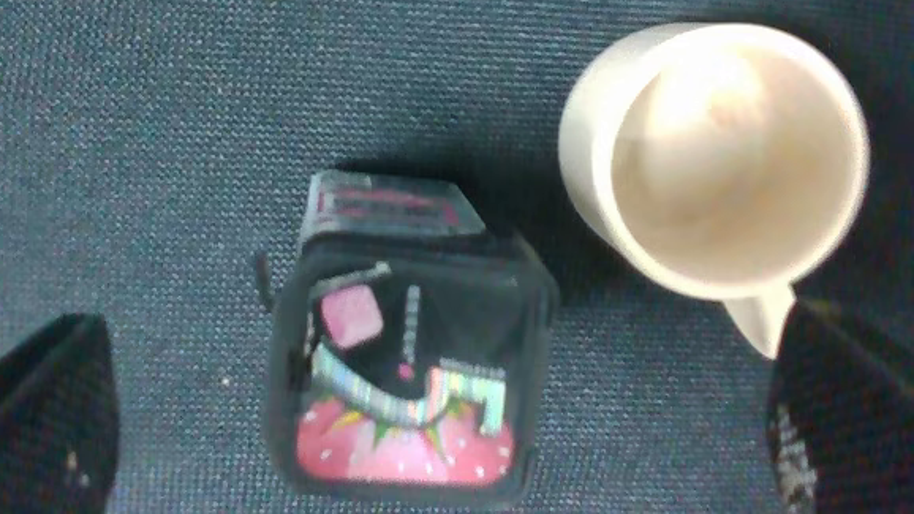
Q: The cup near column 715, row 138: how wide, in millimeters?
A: 62 mm.
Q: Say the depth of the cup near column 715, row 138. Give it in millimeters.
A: 225 mm.
